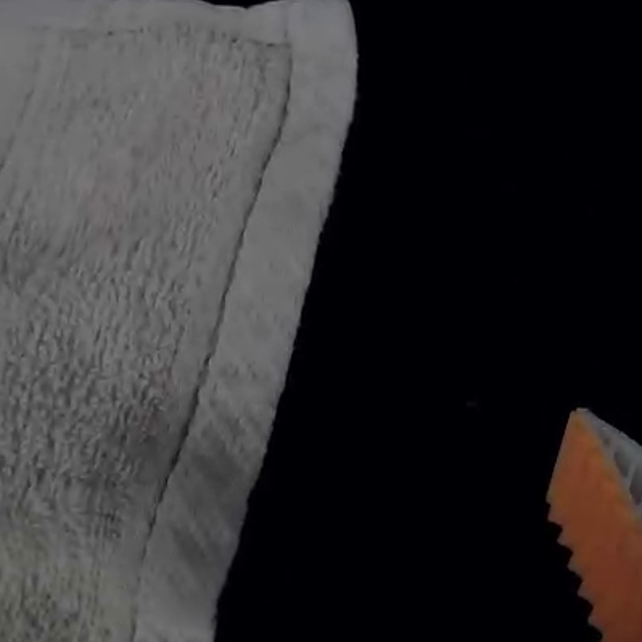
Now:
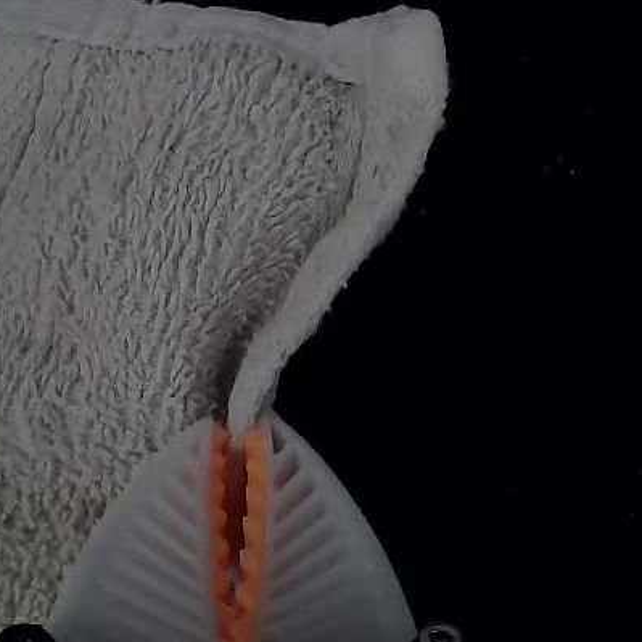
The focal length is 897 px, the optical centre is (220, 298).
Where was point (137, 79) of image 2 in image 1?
[110, 53]
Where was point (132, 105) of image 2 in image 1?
[102, 71]
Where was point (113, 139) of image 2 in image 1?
[95, 97]
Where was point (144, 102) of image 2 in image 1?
[110, 68]
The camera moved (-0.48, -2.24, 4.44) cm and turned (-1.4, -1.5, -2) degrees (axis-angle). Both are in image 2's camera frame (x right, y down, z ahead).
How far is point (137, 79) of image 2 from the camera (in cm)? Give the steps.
In image 1: (110, 53)
Lens distortion: too large to triangulate
Depth ≈ 13.3 cm
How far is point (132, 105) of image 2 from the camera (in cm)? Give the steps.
In image 1: (102, 71)
Lens distortion: too large to triangulate
Depth ≈ 13.3 cm
